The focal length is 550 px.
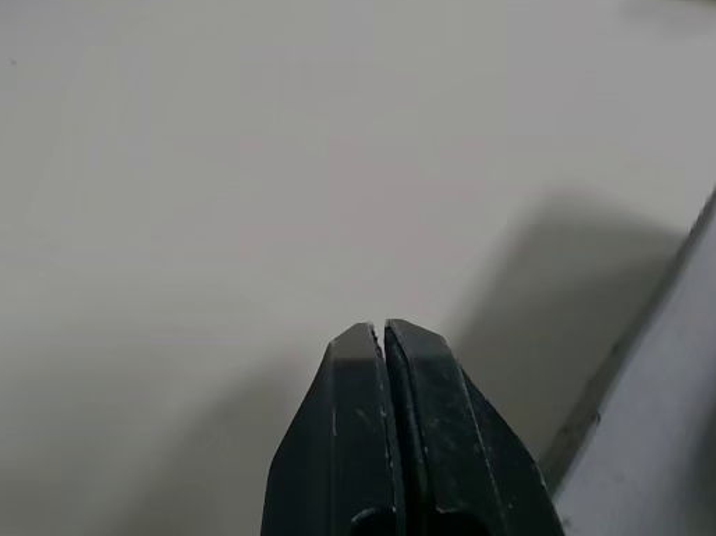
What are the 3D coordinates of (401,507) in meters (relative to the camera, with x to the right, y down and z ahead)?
(0.005, 0.026, 0.059)

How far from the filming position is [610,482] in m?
0.11

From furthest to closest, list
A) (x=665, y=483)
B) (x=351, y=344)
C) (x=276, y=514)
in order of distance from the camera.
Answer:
1. (x=665, y=483)
2. (x=351, y=344)
3. (x=276, y=514)

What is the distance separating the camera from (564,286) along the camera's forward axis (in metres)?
0.14

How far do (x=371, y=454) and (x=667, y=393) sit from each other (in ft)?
0.30

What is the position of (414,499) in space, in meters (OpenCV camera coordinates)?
(0.006, 0.026, 0.060)

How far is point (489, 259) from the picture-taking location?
0.502ft

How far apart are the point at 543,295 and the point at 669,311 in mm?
29

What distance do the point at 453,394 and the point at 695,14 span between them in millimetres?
199

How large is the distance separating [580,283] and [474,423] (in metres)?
0.09

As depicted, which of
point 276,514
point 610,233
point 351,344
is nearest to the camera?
point 276,514

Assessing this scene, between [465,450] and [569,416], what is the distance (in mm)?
71

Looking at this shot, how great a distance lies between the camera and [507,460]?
63mm

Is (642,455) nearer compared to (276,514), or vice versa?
(276,514)

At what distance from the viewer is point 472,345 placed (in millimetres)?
138

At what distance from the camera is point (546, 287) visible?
145mm

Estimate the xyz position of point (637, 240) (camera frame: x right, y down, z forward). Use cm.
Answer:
(7.4, -0.7, 14.9)

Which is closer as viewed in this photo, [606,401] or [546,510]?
[546,510]

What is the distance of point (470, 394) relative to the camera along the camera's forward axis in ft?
0.23

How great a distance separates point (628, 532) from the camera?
0.11m

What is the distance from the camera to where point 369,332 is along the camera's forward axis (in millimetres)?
89

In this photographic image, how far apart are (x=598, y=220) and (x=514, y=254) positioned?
0.03 metres

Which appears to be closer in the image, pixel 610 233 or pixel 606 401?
pixel 606 401
